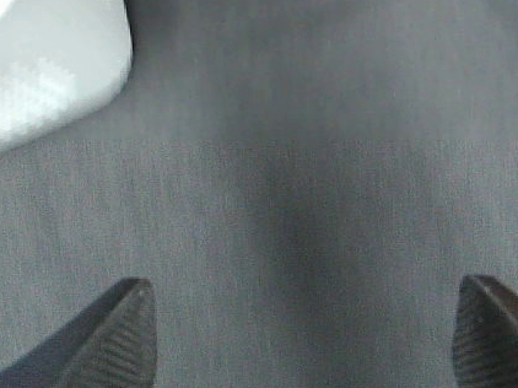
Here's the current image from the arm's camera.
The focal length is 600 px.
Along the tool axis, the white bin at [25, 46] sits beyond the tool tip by 17 cm.
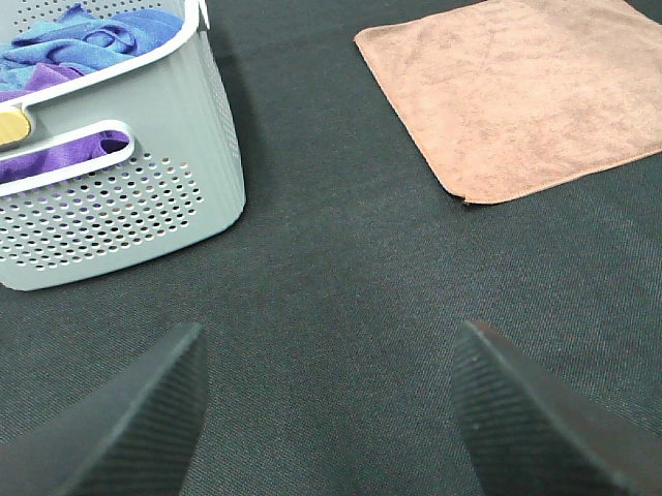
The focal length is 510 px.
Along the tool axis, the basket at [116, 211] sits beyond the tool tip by 28 cm.
